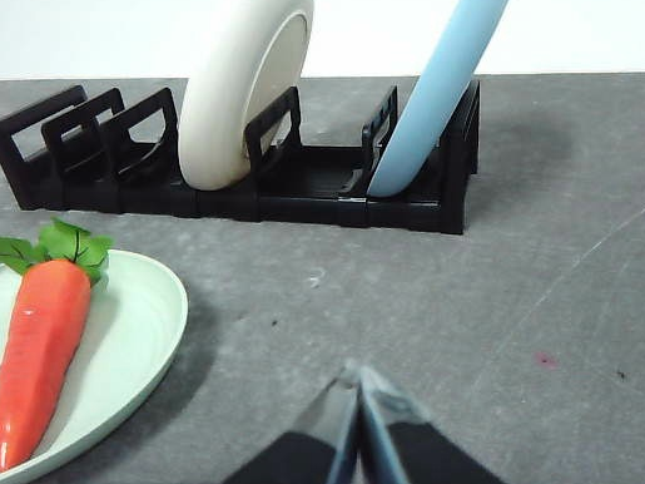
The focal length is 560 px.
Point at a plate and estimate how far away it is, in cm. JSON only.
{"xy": [457, 53], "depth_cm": 32.4}
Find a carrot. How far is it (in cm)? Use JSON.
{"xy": [59, 268], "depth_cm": 34.0}
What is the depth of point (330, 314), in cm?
34.9
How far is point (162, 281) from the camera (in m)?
0.35
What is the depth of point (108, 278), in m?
0.38
